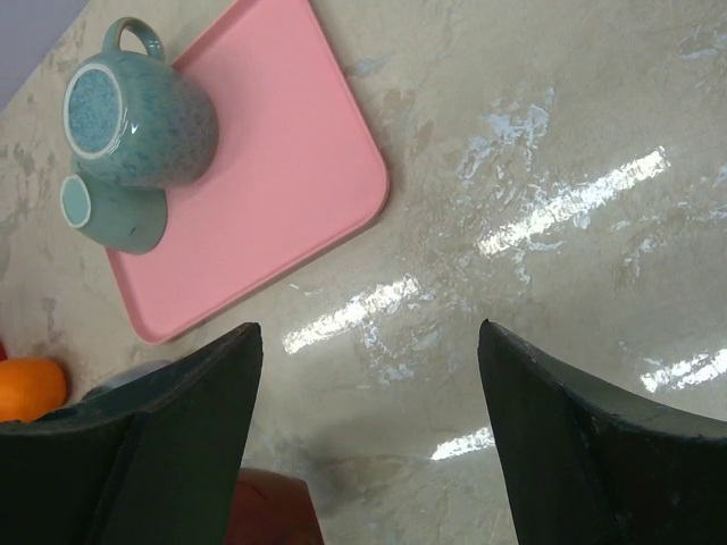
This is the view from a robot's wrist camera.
Input: Measuring distance in pixels from the image's bottom edge, which of the mug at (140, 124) or the orange at (34, 391) is farther?
Output: the mug
Input: If the picture were mirrored top-to-bottom, would the mug then sit nearer the top edge than the orange at (34, 391)?
Output: no
Input: If the camera were level and pointing due south, would the mug be toward the east or west?
Output: east
